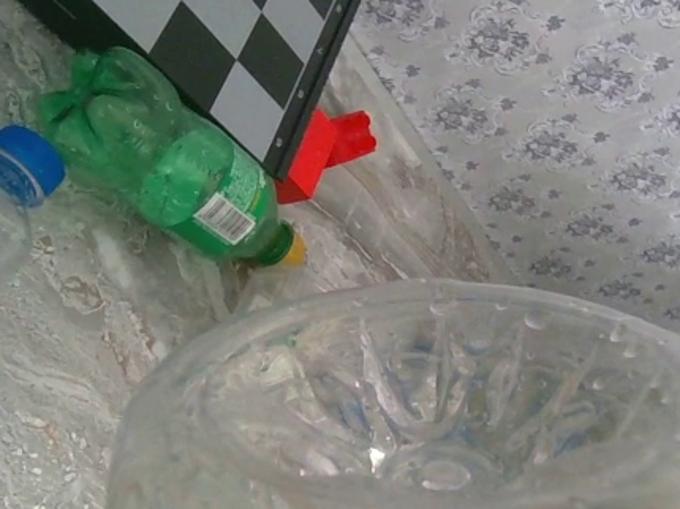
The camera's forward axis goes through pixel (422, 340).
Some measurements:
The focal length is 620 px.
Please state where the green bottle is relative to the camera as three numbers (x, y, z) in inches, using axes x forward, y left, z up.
(10.7, 5.2, 3.7)
